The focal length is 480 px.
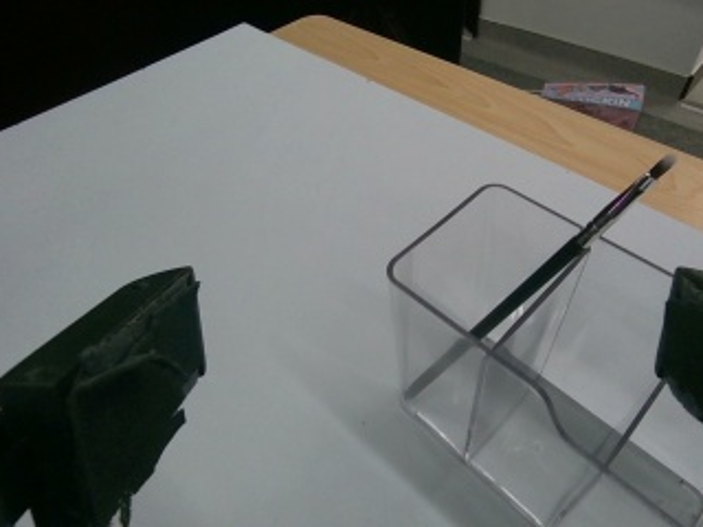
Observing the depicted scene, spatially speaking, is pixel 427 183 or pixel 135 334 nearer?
pixel 135 334

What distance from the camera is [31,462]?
61 mm

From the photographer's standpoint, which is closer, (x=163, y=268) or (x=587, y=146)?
(x=163, y=268)

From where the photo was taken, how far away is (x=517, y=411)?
5.70 inches

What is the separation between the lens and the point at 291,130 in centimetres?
39.3

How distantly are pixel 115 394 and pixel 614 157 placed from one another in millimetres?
391

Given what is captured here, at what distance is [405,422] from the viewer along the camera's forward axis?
226mm

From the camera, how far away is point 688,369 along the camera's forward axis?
0.08 meters

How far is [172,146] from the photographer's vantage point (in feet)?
1.30

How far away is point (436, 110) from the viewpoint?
0.39 metres

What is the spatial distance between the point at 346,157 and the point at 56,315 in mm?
216

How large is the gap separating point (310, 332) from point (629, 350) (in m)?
0.16

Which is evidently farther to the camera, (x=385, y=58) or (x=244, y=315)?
(x=385, y=58)

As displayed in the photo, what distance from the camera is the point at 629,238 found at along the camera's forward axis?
28.1 centimetres

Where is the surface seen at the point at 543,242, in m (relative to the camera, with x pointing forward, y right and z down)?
(0.175, 0.072, -0.008)

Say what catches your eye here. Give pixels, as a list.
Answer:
- clear holder (532, 363)

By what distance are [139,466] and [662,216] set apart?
1.052 ft

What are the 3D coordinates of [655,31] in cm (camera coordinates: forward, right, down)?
(136.4, 91.4, -69.7)
